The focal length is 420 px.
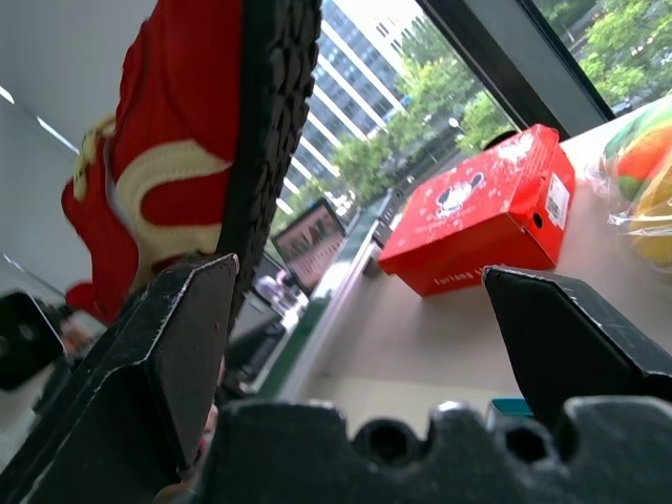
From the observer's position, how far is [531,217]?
0.388 metres

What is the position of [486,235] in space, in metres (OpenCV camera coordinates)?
(0.151, -0.015, 0.404)

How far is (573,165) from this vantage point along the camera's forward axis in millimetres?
493

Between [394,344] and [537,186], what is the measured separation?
0.241 metres

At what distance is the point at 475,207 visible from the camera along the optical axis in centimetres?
42.9

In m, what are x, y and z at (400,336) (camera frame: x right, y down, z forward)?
(0.085, 0.105, 0.512)

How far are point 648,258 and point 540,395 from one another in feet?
0.982

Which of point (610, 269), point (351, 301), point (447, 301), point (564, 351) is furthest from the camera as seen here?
point (351, 301)

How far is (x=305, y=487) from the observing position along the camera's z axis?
0.042 m

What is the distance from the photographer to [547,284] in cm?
7.7

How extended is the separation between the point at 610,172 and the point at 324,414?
43.2 centimetres

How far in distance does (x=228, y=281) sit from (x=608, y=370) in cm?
7.5

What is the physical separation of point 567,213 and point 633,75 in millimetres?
720

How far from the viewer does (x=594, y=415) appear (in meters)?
0.052

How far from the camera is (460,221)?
431 millimetres

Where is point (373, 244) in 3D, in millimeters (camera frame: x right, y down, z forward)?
(67, -11, 667)

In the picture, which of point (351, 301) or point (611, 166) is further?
point (351, 301)

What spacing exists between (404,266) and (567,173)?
20.8 cm

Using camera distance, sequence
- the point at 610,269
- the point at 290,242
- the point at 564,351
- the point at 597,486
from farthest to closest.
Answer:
the point at 290,242 > the point at 610,269 > the point at 564,351 > the point at 597,486

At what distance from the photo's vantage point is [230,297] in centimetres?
9.9

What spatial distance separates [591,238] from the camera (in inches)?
14.76

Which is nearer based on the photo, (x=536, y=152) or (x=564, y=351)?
(x=564, y=351)

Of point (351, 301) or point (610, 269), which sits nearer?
point (610, 269)
